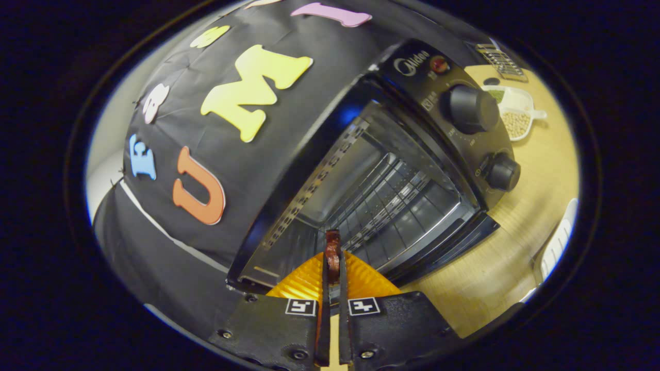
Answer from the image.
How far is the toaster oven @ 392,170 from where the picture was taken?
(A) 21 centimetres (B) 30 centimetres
(B) 30 centimetres

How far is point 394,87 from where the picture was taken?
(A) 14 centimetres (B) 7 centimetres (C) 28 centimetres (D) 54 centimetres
(B) 7 centimetres

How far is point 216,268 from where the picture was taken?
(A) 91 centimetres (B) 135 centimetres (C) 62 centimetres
(C) 62 centimetres

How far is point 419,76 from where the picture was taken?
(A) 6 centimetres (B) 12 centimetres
(A) 6 centimetres

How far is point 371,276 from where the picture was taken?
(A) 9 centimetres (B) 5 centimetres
(A) 9 centimetres

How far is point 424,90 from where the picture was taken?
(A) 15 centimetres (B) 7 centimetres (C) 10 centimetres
(B) 7 centimetres

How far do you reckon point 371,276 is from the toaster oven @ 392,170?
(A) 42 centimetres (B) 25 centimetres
(B) 25 centimetres

